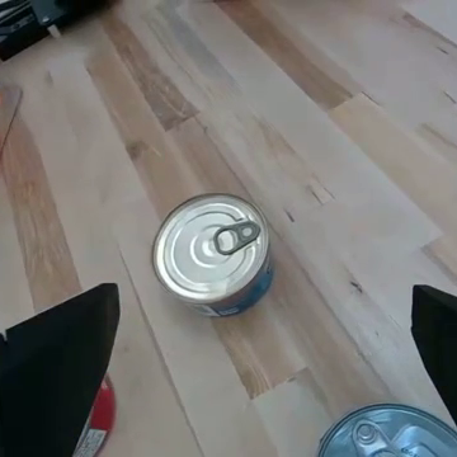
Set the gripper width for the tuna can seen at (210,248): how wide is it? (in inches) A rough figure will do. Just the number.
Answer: 3
